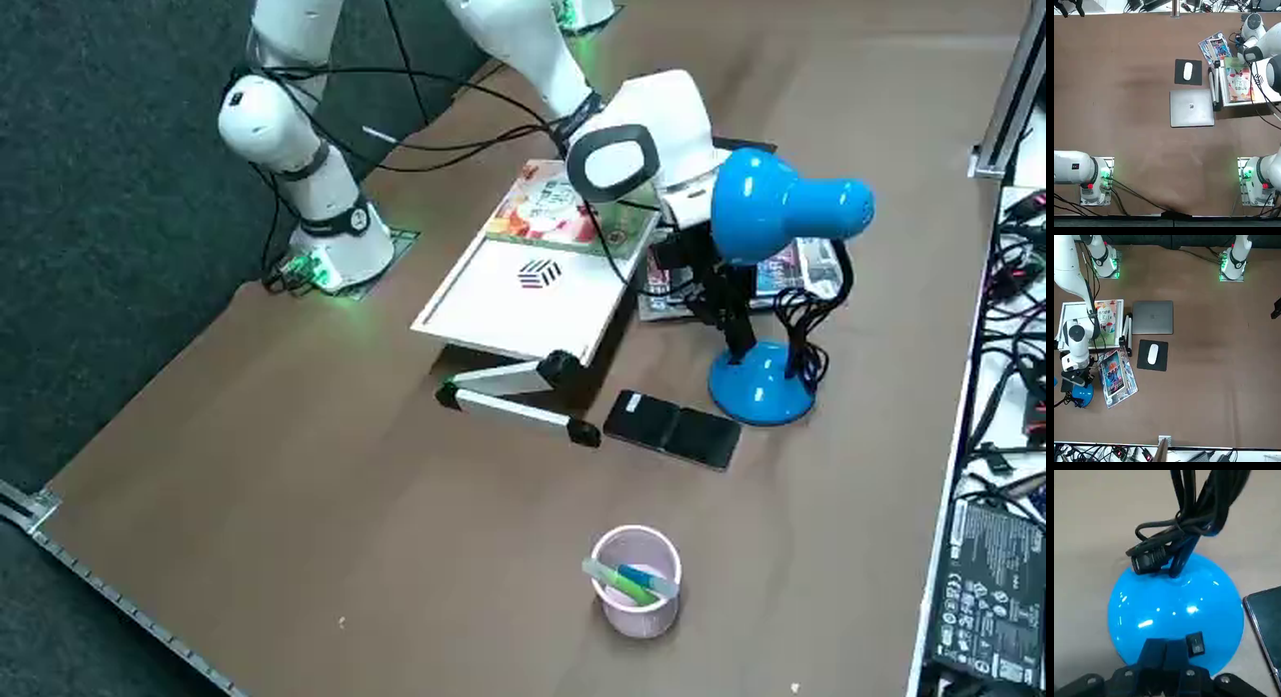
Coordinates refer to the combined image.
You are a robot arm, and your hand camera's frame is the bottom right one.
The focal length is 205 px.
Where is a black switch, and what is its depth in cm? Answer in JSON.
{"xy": [1196, 644], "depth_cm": 17.3}
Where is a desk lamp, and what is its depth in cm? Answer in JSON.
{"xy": [1178, 610], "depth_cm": 21.3}
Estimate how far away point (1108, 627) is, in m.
0.20
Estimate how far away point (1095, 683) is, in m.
0.09
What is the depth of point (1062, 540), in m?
0.22
